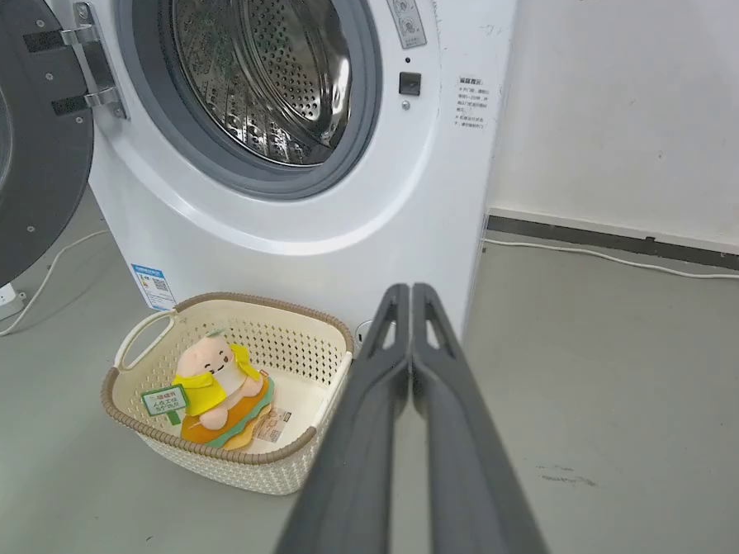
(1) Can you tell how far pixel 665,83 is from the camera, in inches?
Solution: Roughly 28.6 inches from the viewpoint.
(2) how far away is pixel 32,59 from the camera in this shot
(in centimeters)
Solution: That's 46.3 centimeters.
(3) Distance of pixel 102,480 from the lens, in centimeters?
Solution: Estimated at 59.0 centimeters.
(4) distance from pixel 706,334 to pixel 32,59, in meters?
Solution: It comes to 1.147 meters.
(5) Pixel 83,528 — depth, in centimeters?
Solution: 54.0 centimeters.
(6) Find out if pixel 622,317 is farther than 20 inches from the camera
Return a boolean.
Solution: True
